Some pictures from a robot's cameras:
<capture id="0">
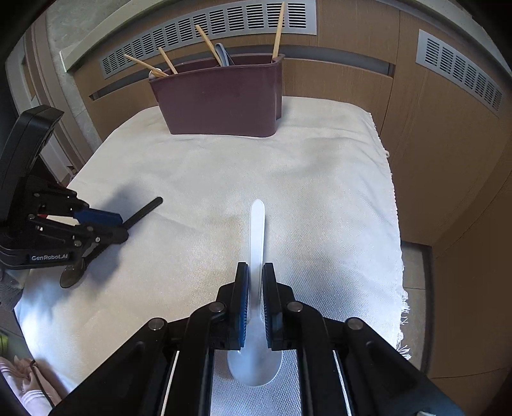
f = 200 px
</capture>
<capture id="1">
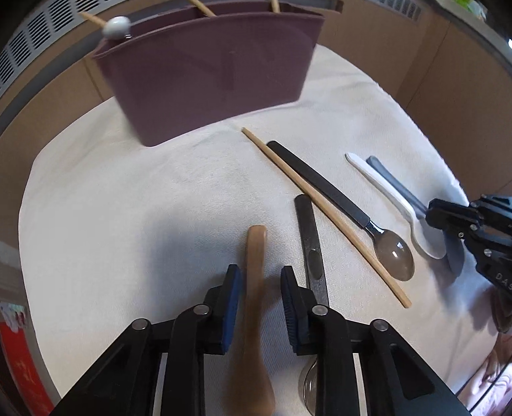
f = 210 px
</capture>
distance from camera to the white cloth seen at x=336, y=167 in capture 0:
194mm
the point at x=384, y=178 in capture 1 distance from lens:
160mm
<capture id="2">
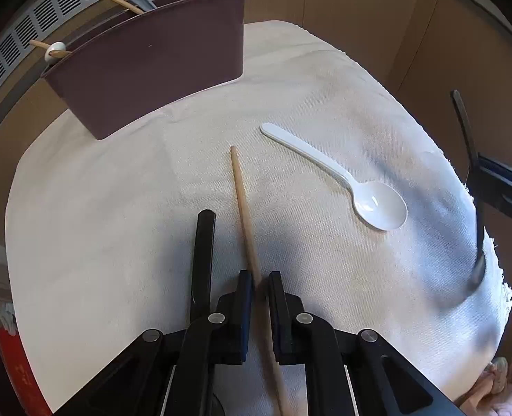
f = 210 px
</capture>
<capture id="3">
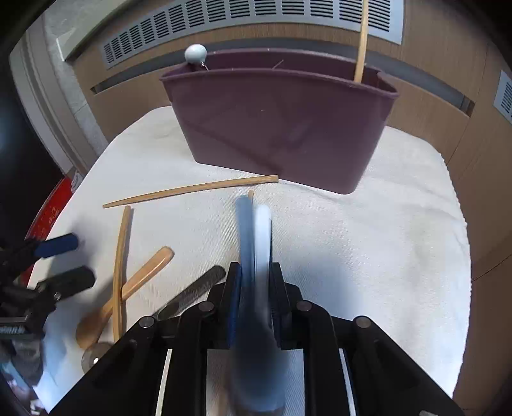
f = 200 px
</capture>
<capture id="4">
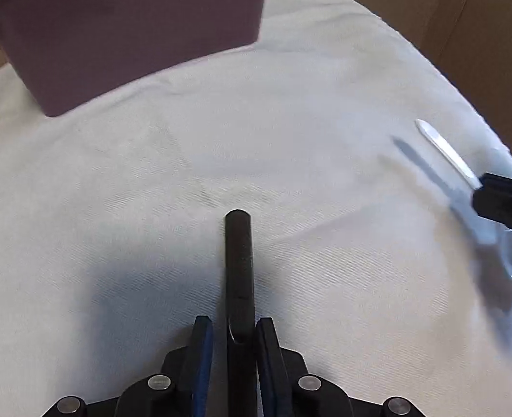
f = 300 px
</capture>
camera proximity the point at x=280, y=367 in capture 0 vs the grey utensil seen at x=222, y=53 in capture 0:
The point at x=280, y=367 in capture 0
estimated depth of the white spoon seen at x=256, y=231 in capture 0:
153mm
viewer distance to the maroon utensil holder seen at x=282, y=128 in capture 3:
135mm
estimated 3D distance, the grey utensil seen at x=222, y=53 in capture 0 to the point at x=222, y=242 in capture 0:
264mm
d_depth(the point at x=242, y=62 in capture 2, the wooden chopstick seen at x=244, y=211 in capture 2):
51mm
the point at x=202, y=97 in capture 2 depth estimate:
198mm
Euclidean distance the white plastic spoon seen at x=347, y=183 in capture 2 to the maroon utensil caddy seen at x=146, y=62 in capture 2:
206mm
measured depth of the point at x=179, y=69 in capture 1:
114mm
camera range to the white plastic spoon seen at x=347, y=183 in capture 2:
157mm
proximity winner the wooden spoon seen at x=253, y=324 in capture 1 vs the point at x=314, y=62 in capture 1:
The wooden spoon seen at x=253, y=324 in capture 1
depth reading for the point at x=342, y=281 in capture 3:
125mm
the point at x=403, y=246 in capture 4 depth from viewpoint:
145mm
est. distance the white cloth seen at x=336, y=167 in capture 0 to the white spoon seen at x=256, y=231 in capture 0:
115mm
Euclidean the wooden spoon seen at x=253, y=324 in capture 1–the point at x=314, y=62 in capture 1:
333mm
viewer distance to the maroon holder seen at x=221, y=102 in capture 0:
221mm
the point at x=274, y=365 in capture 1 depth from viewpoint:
100mm
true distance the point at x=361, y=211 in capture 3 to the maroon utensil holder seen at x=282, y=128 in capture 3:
98mm
